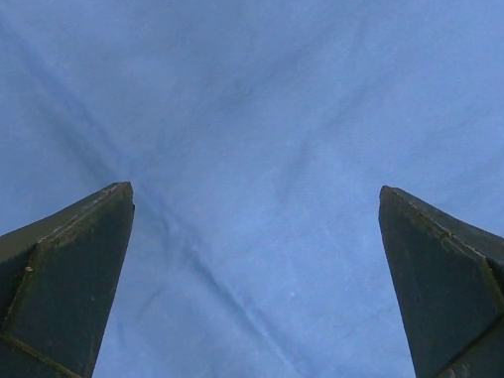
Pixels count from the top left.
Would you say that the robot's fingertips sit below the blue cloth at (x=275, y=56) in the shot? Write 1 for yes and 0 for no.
1
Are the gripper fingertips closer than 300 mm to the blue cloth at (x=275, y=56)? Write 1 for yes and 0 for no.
1
